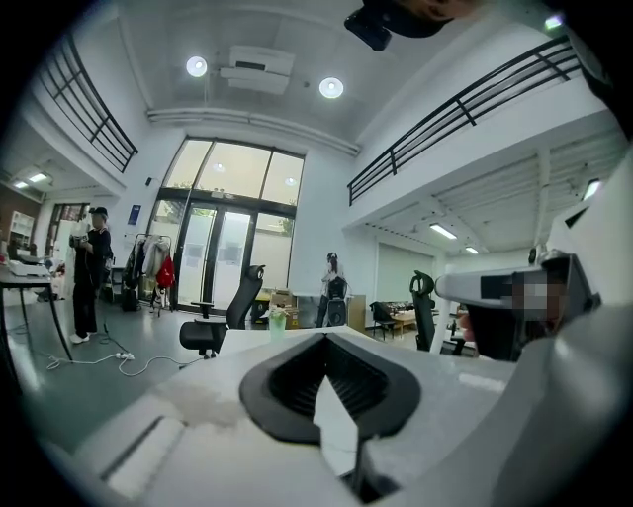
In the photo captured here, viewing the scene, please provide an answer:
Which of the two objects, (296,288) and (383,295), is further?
(383,295)

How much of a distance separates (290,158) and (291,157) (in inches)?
1.85

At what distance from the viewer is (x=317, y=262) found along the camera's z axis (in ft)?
11.291

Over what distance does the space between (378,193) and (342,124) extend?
110.76 inches

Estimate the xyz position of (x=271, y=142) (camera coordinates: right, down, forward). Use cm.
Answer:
(-133.2, -313.4, 336.3)

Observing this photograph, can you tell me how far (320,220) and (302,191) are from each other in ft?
2.804

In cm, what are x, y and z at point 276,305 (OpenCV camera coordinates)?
(-83.8, 92.0, 270.3)

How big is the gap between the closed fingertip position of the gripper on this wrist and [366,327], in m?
4.144

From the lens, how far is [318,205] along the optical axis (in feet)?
11.723

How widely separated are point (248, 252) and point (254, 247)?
0.176m

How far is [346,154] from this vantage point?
3.893 metres

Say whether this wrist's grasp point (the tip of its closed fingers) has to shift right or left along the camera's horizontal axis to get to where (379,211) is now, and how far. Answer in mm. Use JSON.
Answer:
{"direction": "right", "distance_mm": 1135}

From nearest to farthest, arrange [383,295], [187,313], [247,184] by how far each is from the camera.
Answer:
[187,313] < [247,184] < [383,295]

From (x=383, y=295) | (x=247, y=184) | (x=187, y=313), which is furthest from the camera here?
(x=383, y=295)

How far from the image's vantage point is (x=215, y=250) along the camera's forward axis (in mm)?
2932

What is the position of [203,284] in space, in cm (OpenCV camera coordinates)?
(-258.0, 60.6, 276.6)

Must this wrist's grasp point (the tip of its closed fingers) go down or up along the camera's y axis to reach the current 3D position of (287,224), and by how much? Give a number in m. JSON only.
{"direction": "up", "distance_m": 0.861}

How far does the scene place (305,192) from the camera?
348.9 centimetres

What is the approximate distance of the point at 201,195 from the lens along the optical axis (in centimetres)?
279.2

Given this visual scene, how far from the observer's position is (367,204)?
2.915m

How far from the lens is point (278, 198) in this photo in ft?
11.516

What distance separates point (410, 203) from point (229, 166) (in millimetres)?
4200

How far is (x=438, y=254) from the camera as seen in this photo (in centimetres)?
509.6

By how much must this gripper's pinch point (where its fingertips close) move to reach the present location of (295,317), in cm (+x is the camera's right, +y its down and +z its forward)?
(-44.3, 98.4, 233.7)

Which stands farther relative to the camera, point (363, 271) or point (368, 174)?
point (363, 271)

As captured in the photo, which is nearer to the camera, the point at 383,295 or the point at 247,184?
the point at 247,184

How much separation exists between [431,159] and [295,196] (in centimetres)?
304.8
